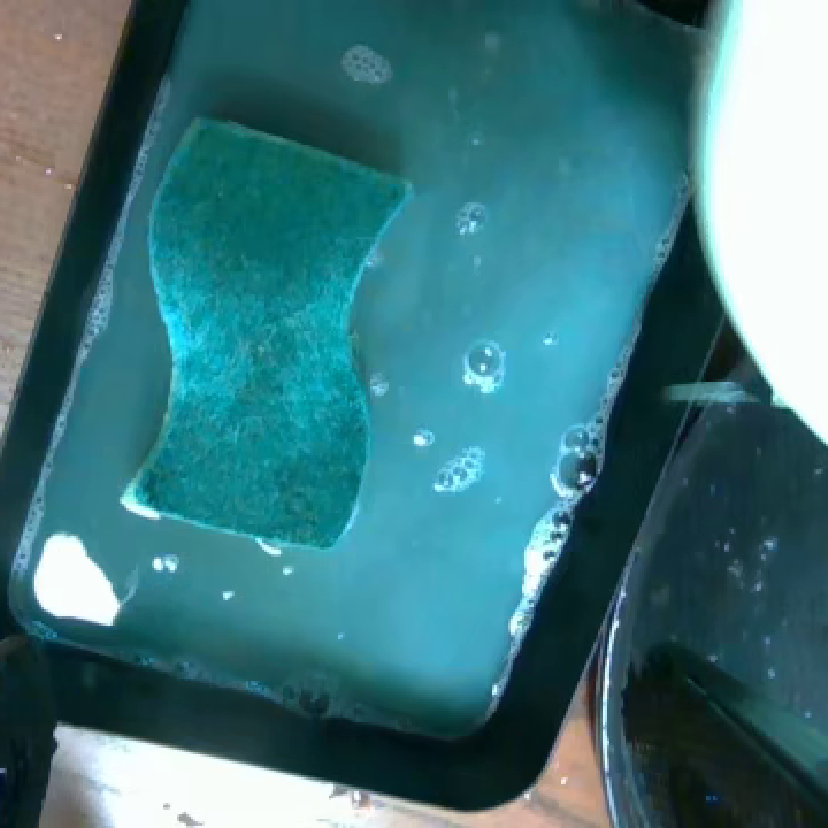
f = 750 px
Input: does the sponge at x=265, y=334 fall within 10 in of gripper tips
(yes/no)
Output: Yes
